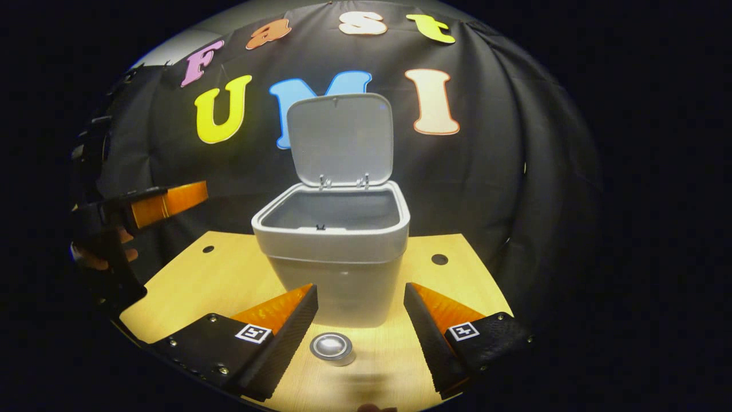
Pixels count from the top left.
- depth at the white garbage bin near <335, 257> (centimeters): 18.9
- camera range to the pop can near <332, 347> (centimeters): 17.1
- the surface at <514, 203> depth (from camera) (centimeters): 59.6
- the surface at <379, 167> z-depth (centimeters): 33.8
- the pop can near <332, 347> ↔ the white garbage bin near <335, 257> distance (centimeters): 15.1
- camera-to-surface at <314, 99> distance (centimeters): 25.9
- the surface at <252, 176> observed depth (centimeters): 56.3
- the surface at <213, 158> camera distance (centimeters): 50.6
